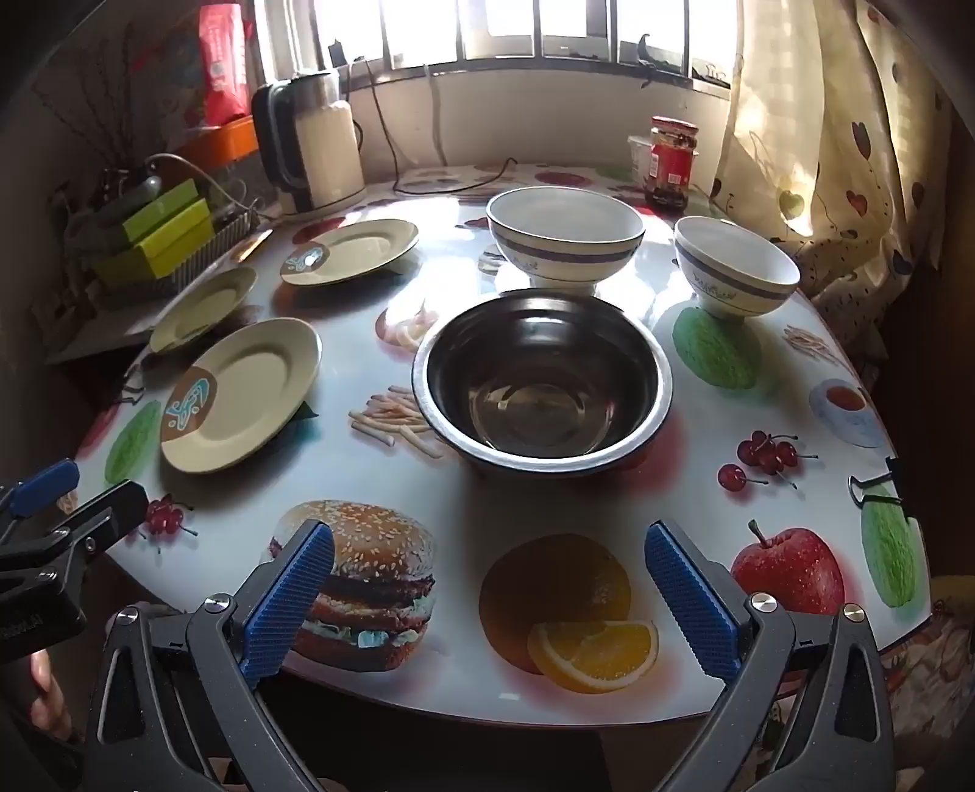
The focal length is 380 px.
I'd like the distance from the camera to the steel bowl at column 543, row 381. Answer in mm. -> 217mm.
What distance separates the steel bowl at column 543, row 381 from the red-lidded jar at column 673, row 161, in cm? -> 41cm.
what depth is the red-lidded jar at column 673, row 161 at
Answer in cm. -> 36cm.
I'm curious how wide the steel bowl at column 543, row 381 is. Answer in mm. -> 126mm.
